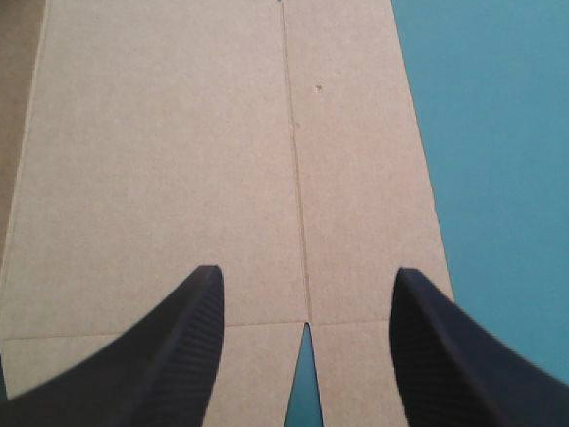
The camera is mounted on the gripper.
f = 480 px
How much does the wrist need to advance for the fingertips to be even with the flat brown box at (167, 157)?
23.2cm

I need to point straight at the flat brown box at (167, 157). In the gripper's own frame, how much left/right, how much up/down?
Left 10.1cm and down 4.1cm

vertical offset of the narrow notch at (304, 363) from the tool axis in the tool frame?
Down 14.8cm

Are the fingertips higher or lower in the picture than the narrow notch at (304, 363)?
Higher

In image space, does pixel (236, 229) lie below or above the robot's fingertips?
Above

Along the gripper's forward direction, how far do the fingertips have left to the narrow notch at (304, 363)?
14.2cm

